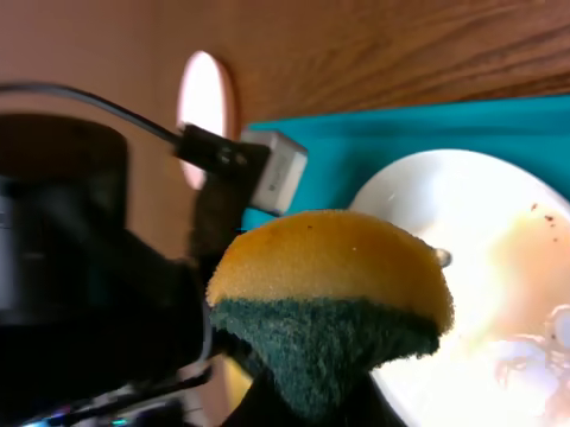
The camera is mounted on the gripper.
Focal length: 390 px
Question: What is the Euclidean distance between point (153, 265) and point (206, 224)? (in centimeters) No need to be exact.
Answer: 4 cm.

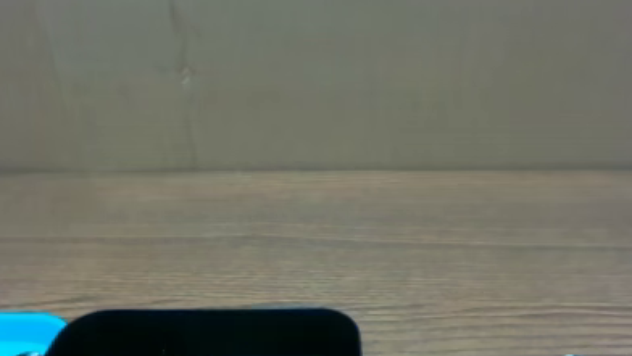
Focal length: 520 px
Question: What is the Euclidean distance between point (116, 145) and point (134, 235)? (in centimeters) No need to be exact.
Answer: 17 cm.

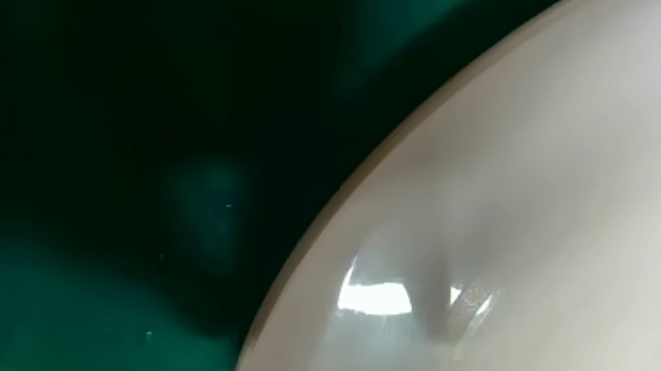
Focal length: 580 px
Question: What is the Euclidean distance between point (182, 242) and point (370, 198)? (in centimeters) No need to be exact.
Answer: 3 cm.

